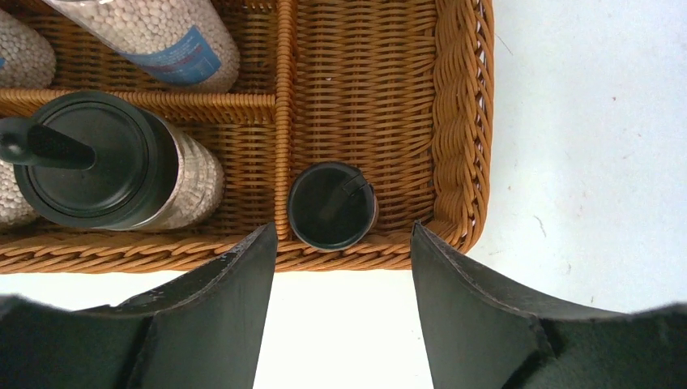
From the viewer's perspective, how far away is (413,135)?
268 millimetres

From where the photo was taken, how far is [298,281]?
272 mm

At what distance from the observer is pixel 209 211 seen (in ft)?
0.80

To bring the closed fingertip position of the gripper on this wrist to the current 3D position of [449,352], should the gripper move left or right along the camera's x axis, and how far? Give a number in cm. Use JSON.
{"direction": "right", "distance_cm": 3.0}

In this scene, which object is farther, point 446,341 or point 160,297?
point 446,341

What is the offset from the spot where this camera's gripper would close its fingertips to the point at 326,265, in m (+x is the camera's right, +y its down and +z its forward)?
(-0.011, 0.025, 0.060)

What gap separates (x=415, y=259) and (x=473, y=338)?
0.06 meters

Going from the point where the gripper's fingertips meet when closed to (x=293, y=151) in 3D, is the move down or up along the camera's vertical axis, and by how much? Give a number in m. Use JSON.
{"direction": "up", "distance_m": 0.048}

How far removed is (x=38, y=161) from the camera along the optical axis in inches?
4.85

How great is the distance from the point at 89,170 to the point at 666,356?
187 millimetres

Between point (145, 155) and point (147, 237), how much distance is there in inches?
3.55

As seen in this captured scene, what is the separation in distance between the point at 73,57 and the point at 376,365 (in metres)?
0.33

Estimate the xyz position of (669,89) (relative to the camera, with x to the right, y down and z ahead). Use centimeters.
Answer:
(26.7, -8.7, 28.6)

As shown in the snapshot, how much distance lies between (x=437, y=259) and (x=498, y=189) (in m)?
0.20

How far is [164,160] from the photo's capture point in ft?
0.53

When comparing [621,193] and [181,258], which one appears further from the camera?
[621,193]

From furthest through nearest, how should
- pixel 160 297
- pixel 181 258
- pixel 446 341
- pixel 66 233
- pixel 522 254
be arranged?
pixel 522 254, pixel 66 233, pixel 181 258, pixel 446 341, pixel 160 297

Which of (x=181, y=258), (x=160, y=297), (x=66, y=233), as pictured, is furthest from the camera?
(x=66, y=233)

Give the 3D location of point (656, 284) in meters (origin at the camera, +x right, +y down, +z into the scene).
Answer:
(0.252, 0.073, 0.281)

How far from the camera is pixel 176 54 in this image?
0.19 metres

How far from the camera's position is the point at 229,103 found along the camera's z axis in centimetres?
21.4

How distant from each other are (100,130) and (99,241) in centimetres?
9.7

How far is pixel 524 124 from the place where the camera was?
11.05 inches

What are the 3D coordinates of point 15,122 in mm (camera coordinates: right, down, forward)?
(-111, -24, 116)

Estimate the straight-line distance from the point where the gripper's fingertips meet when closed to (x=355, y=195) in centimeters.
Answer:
1.9

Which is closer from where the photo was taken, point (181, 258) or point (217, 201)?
point (181, 258)

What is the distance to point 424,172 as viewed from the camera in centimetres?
26.4
